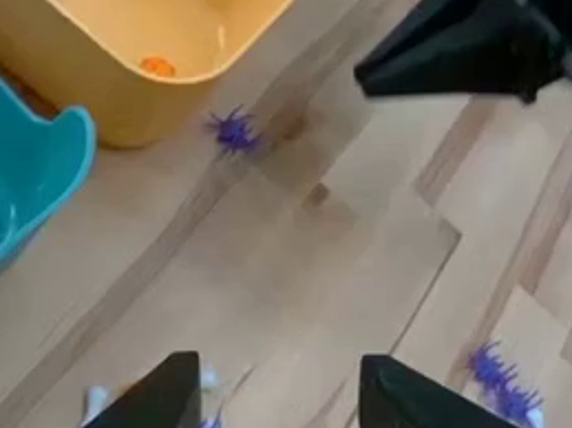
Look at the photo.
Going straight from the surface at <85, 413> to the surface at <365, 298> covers 6 in.
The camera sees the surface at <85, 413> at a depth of 12 in.
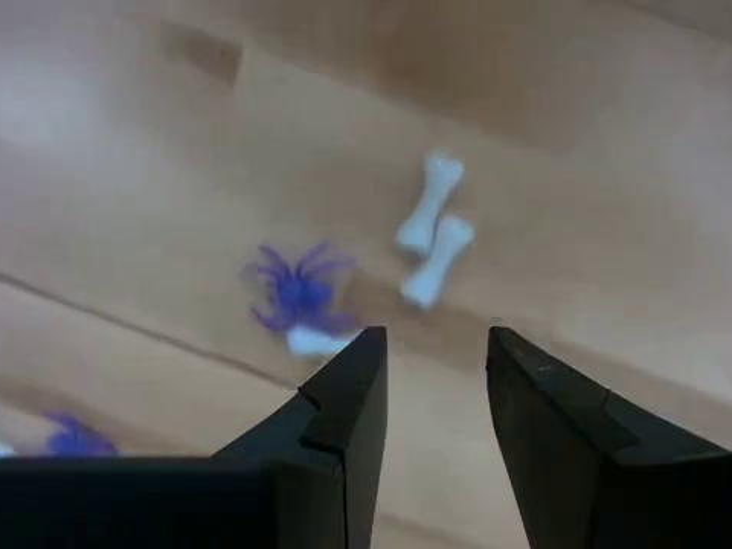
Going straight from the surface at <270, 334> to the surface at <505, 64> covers 4 in.
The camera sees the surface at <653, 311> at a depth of 5 in.
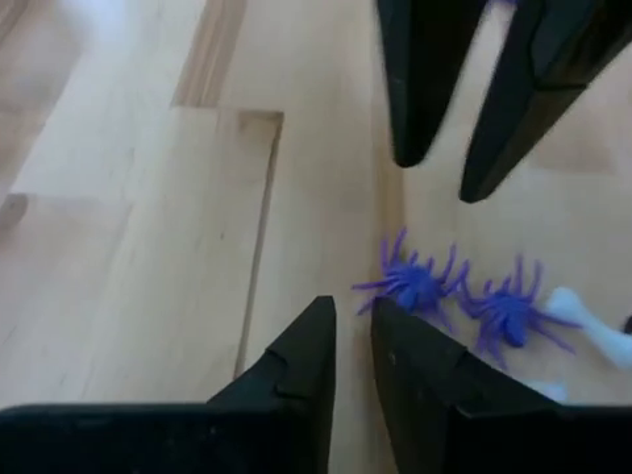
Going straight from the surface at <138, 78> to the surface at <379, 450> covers 6 in.
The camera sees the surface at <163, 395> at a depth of 4 in.
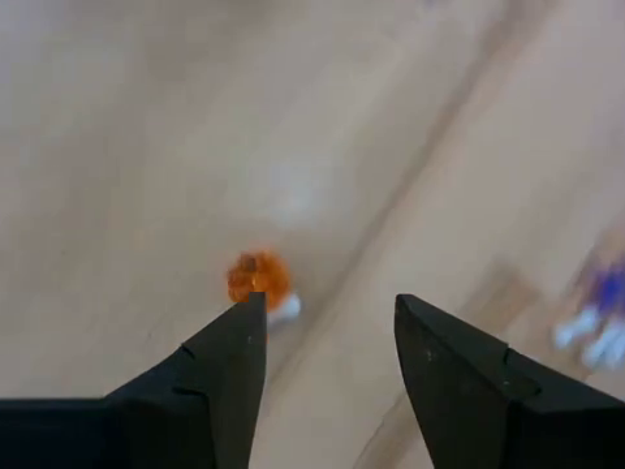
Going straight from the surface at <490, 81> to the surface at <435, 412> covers 6 in.
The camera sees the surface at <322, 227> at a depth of 7 in.
